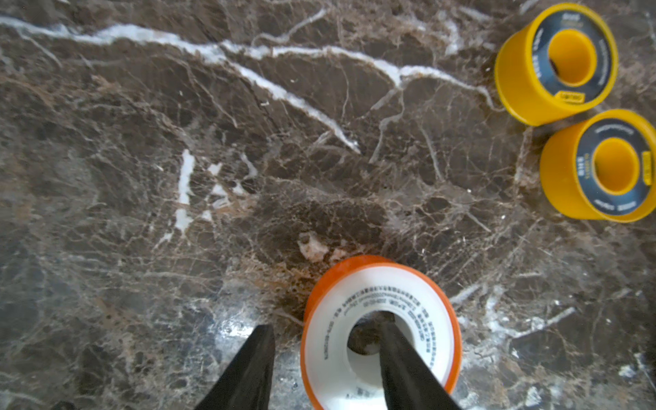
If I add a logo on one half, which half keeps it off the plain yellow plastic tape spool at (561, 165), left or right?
left
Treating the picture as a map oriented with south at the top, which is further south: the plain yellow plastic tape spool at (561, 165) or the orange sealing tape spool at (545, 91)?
the orange sealing tape spool
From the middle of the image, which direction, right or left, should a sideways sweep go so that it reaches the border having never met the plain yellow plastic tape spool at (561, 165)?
left
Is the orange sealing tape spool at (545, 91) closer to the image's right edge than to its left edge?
yes
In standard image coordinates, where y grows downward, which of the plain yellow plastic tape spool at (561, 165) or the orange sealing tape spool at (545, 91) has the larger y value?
the plain yellow plastic tape spool
